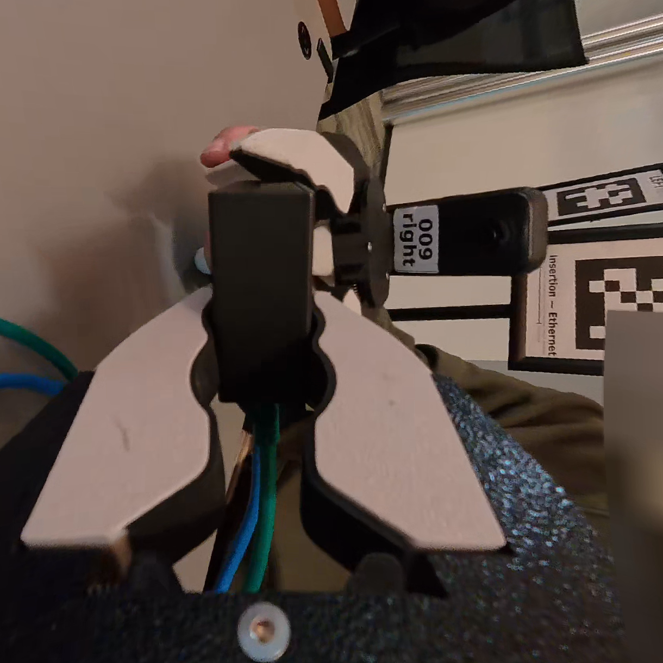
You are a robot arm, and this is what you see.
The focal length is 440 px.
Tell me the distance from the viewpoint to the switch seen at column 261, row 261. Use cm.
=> 10 cm.
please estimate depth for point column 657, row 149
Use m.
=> 3.06 m.
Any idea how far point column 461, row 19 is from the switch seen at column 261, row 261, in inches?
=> 42 in.
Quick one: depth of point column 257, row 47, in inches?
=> 15 in.
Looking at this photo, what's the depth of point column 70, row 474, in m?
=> 0.07 m.
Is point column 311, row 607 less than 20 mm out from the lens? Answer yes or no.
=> No.
